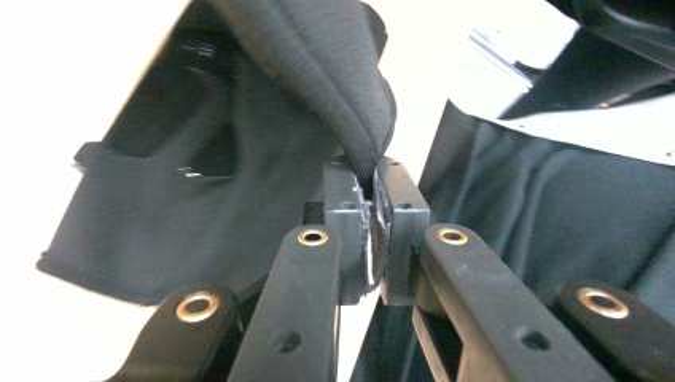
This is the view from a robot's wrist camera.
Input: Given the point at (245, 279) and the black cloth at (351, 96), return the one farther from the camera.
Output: Looks like the point at (245, 279).
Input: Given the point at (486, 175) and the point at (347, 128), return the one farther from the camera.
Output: Looks like the point at (486, 175).
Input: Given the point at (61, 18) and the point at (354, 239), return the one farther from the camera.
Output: Looks like the point at (61, 18).
